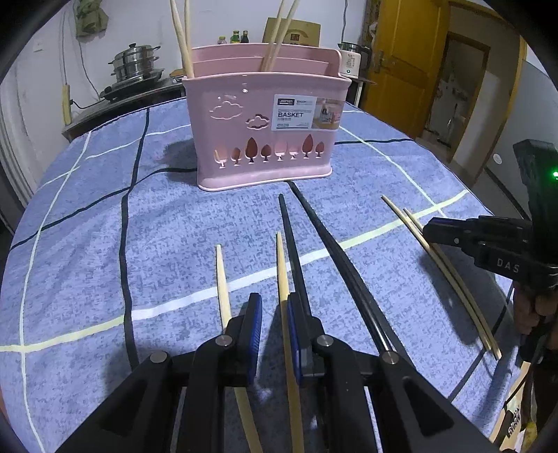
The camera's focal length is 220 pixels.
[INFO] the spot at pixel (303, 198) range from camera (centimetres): 19
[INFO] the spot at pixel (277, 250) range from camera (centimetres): 16
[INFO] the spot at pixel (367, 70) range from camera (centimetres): 94
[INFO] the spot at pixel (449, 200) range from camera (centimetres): 23
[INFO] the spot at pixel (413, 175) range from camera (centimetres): 25
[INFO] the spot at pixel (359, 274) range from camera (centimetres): 15
